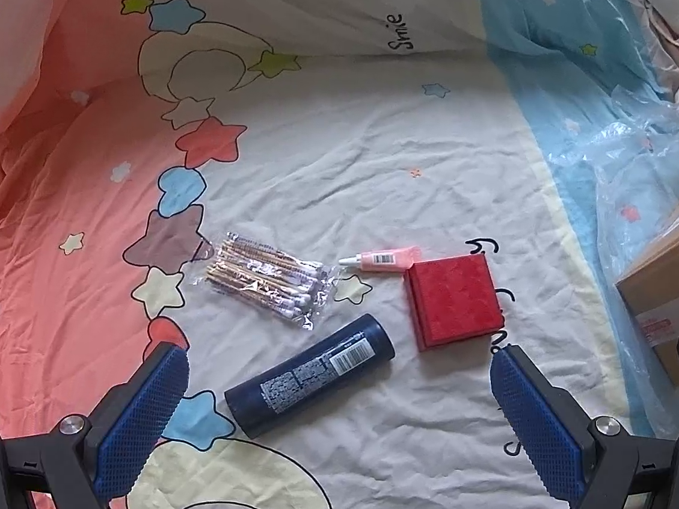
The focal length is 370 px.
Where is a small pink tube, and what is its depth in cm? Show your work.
Pixel: (394, 260)
Opposite edges: (343, 266), (420, 257)
Apparent span = sqrt((420 - 343)^2 + (266 - 257)^2) = 78 px
Actual span: about 7.1 cm
Depth = focal length * actual span / apparent span = 370 * 7.1 / 78 = 33.7 cm
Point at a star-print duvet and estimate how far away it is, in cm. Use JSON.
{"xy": [314, 50], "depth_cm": 43.8}
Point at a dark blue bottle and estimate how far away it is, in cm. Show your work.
Pixel: (354, 349)
Opposite edges: (298, 353), (321, 396)
Apparent span = sqrt((321 - 298)^2 + (396 - 353)^2) = 49 px
Actual span: about 3.7 cm
Depth = focal length * actual span / apparent span = 370 * 3.7 / 49 = 27.9 cm
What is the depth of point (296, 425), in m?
0.272
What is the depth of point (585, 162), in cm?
39.3
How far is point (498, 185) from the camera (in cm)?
37.6
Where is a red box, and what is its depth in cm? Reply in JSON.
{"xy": [451, 295], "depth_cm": 28.8}
